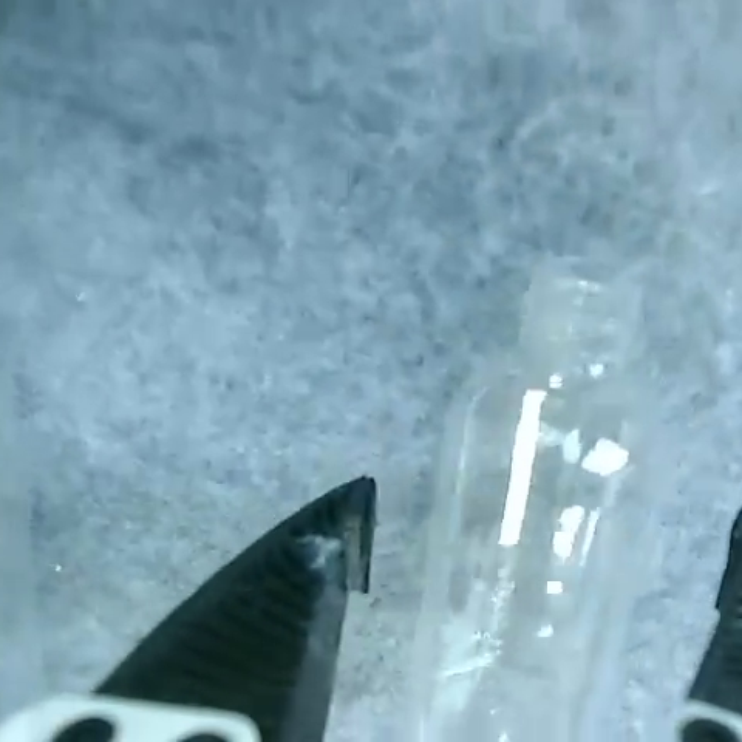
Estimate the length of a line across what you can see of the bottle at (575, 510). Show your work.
Physical span ≈ 4.8 cm
Opposite edges: (438, 492), (650, 520)
Apparent span = sqrt((650 - 438)^2 + (520 - 492)^2) = 214 px
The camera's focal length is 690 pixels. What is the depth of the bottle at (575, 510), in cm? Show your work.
Depth = focal length * physical span / apparent span = 690 * 4.8 / 214 = 15.5 cm
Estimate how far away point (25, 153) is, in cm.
12.9
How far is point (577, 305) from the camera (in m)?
0.136
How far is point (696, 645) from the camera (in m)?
0.170
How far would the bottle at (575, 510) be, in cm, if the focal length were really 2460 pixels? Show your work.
Depth = focal length * physical span / apparent span = 2460 * 4.8 / 214 = 55.2 cm
